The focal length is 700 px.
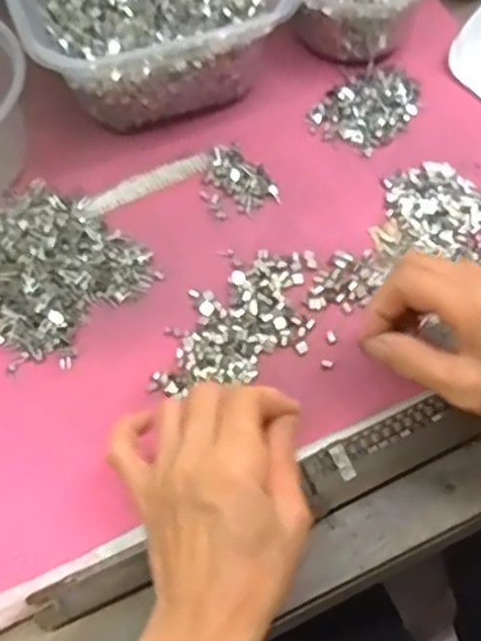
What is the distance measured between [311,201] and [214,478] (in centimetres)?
24.4

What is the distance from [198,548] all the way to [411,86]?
0.381 m

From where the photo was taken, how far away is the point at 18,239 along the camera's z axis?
1.501 ft

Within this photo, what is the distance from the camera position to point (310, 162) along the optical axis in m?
0.501

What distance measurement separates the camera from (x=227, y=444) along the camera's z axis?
30.7 cm

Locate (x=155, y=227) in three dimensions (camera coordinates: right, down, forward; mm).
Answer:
(-54, -57, 476)

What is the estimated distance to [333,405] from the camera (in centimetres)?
40.5

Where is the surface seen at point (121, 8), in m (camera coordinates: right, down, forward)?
(-0.081, -0.214, 0.554)

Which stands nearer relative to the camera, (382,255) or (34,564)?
(34,564)

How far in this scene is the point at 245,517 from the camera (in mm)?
291

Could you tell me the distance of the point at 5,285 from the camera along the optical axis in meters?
0.444

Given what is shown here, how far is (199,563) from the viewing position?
291 mm

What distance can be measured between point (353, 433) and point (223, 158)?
217 mm

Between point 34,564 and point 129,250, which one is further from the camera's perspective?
point 129,250

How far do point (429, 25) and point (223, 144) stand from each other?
194 millimetres

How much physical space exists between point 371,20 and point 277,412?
0.980ft

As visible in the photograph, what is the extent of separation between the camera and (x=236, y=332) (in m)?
0.429

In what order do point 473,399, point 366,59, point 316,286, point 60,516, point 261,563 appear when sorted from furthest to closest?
point 366,59 → point 316,286 → point 60,516 → point 473,399 → point 261,563

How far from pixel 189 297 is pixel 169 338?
1.22 inches

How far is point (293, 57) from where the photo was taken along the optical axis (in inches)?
21.78

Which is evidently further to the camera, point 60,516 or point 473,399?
point 60,516

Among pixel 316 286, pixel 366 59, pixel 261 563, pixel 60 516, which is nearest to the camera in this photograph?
pixel 261 563

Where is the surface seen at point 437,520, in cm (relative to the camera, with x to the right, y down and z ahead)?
(11.2, 11.4, 37.7)
